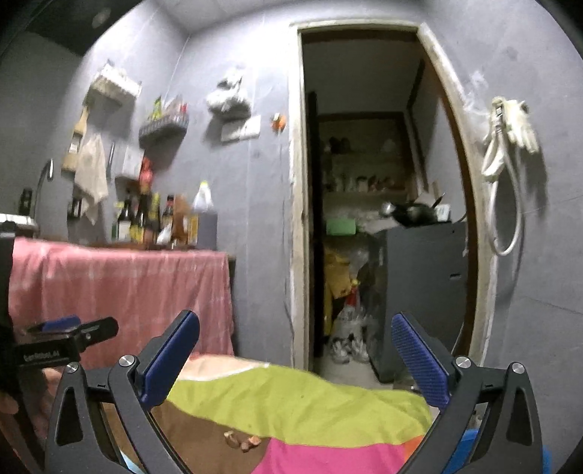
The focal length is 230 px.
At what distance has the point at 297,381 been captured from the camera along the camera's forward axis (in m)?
0.36

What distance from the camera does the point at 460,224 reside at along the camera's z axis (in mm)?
964

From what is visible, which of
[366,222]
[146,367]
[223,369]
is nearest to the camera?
[146,367]

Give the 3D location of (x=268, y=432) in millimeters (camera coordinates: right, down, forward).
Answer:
(-31, 257, 221)

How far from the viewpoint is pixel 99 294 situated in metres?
0.28

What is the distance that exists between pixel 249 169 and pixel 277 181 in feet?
0.40

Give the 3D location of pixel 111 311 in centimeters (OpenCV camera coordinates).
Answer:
(-32.3, 12.9, 30.2)

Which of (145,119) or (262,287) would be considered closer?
(262,287)

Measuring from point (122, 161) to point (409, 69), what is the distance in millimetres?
1945

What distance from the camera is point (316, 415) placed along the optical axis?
25.7cm

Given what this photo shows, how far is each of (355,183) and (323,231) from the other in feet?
1.77

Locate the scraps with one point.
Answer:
(242, 441)

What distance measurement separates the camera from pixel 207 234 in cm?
69.2

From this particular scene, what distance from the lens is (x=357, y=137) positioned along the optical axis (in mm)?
2025

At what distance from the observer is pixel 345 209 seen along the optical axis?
78.43 inches

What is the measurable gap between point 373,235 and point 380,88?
4.285 ft

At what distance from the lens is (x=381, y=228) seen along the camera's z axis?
1.81 meters

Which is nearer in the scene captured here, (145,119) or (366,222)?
(145,119)
